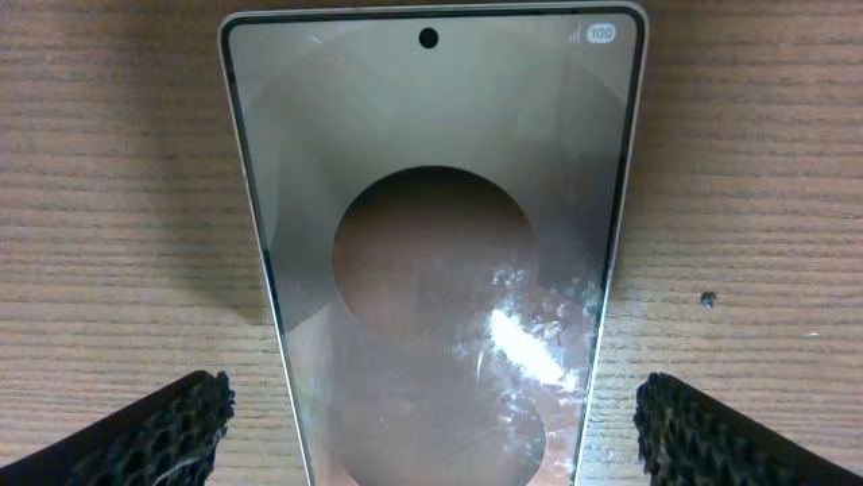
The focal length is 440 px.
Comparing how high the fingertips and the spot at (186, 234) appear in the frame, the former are lower.
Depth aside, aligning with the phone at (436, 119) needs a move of 0 in right and 2 in up.
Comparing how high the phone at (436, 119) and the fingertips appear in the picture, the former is higher.
